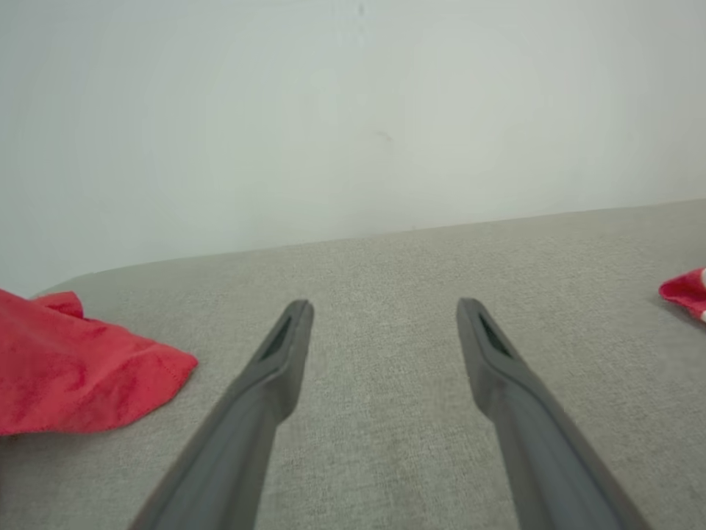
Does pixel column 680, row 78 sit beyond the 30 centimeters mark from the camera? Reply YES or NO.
YES
